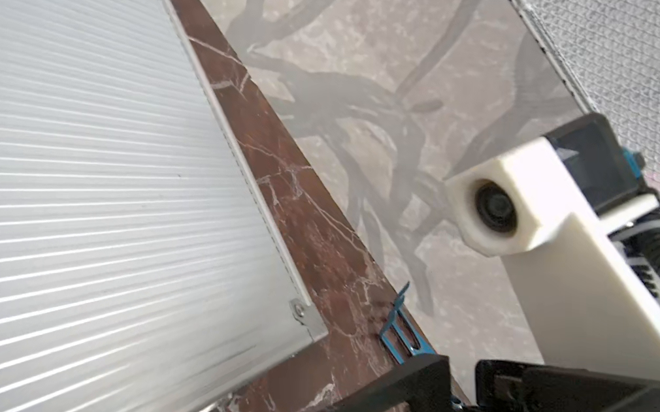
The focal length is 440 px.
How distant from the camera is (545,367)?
0.175m

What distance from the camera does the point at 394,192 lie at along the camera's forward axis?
50.7cm

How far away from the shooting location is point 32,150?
0.129 metres

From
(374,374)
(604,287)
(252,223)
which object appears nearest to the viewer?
(604,287)

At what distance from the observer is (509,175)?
0.533ft

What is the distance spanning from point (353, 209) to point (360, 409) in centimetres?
34.6

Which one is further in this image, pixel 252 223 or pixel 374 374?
pixel 374 374

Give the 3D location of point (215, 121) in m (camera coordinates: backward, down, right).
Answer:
(-0.206, -0.038, -0.055)

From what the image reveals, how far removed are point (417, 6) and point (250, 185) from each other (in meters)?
0.322

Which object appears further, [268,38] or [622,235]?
[268,38]

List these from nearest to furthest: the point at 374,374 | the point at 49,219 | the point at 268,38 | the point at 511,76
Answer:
the point at 49,219, the point at 374,374, the point at 511,76, the point at 268,38

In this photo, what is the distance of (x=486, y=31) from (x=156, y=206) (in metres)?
0.379

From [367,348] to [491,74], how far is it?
263 mm

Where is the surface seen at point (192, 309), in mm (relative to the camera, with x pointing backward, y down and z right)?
(-159, 37, -52)

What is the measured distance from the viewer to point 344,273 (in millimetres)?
399

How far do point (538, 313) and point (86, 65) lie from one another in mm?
197

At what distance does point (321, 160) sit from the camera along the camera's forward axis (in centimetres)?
51.7

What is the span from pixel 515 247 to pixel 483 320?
0.380 metres

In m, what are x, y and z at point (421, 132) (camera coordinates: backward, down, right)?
(-0.485, -0.067, 0.085)

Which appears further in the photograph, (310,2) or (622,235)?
(310,2)

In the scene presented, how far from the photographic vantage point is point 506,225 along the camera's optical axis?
0.174 metres

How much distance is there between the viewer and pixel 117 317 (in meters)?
0.131

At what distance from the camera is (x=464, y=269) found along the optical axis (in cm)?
51.1
